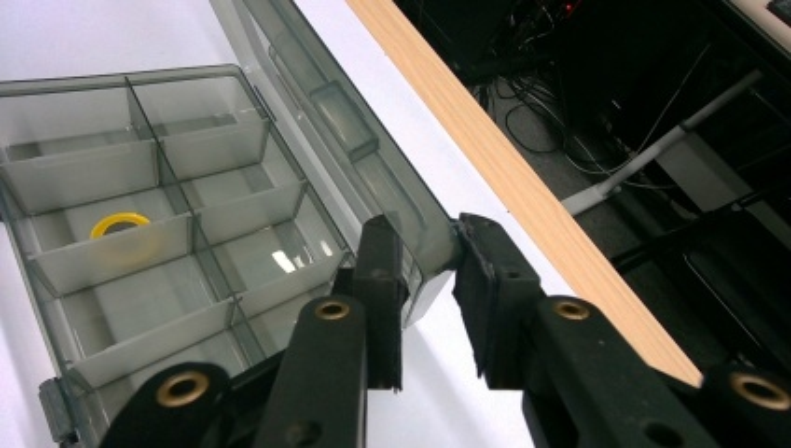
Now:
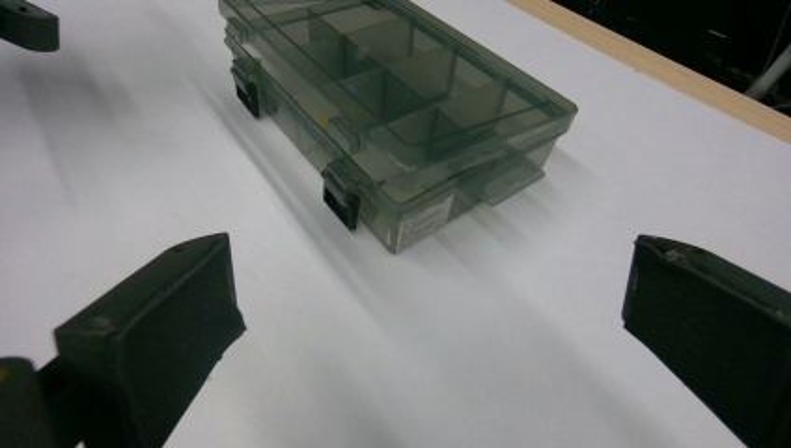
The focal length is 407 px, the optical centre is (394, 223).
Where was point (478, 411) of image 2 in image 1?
out of view
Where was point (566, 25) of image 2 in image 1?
[464, 119]
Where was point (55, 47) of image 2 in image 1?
out of view
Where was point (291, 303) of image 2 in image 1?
out of view
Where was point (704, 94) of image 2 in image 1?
[563, 239]
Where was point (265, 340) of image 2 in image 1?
out of view
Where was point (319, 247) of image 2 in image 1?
out of view
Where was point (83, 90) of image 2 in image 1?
out of view
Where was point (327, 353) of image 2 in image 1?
out of view
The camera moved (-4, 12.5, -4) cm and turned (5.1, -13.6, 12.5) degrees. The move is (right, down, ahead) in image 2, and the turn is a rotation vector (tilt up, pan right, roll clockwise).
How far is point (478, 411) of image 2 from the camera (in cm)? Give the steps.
Match in image 1: out of view, so can't triangulate
Depth by eye ≈ 16.6 cm
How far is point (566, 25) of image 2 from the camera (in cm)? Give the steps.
Match in image 1: (464, 119)
Lens distortion: small
Corrected for the turn = (464, 119) rotated by (-5.1, 13.6, -12.5) degrees = (544, 127)
Parallax in y = 127 - 25 = 102 px
Pixels from centre = 127 - 223 = -96 px
Depth = (focal length · move down - pixels from centre · move ahead) / parallax = (407 · 12.5 - (-96) · (-4)) / 102 = (5087.5 - 384) / 102 = 4703.5 / 102 = 46.1 cm
